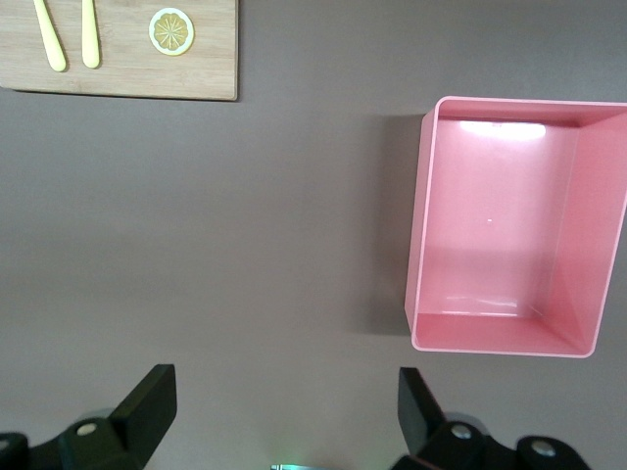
Distance of the spot at (x=111, y=284) from the lens?
0.606 m.

Please identify which of the spot at (x=213, y=45) and the spot at (x=191, y=242) is nearest the camera.
The spot at (x=213, y=45).

how far is it the spot at (x=294, y=192) to the spot at (x=435, y=410)
0.469 m.

